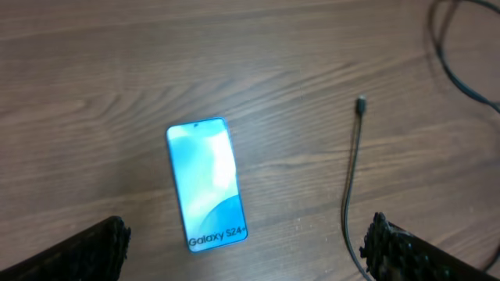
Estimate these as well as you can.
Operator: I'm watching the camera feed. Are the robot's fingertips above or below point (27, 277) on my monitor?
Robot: Above.
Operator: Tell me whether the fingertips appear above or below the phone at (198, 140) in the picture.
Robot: Below.
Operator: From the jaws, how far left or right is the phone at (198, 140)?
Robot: Left 6.4 centimetres.
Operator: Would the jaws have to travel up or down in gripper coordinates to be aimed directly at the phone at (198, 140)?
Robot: Down.
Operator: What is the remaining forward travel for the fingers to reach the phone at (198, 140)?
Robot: Approximately 21.5 centimetres.
